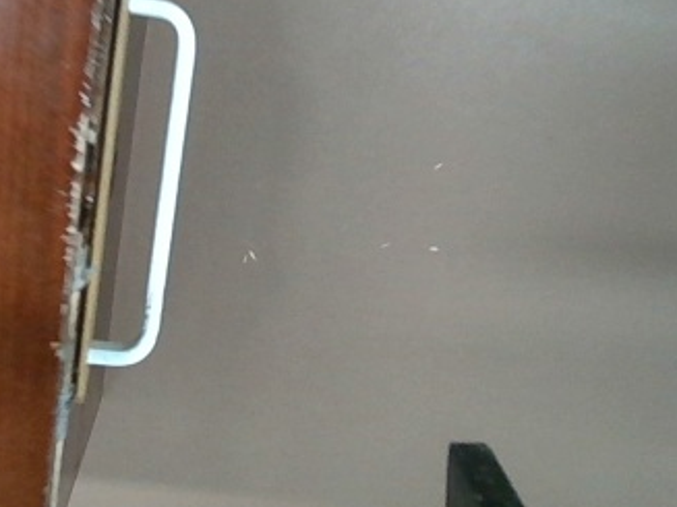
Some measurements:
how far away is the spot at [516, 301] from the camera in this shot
56.1 cm
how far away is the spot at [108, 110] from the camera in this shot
32.0 cm
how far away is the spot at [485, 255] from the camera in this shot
55.0 cm
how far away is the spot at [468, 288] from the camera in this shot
55.4 cm
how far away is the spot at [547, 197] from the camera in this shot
54.7 cm
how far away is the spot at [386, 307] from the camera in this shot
54.8 cm
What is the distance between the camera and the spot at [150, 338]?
36.6 cm
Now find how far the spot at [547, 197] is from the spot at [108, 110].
32.5 cm
